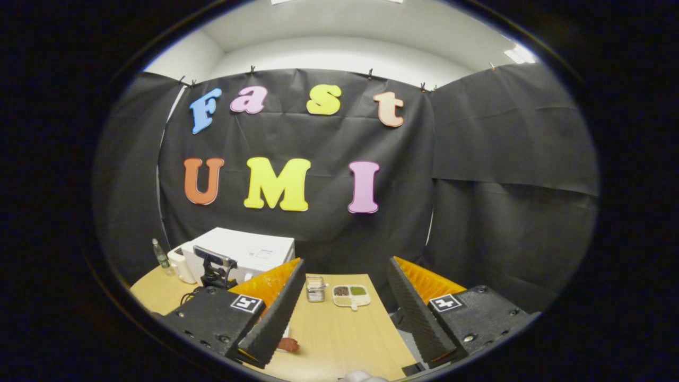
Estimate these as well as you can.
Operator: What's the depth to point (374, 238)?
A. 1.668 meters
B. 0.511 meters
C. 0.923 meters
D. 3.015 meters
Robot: C.
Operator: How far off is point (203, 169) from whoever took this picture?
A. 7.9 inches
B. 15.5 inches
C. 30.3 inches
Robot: C.
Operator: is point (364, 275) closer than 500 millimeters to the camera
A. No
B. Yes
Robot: A.
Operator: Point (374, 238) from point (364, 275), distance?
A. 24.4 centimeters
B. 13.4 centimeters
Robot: A.
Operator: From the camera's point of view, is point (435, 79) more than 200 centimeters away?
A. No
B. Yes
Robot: A.
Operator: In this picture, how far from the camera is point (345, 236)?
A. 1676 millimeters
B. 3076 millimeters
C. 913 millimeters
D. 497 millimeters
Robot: C.
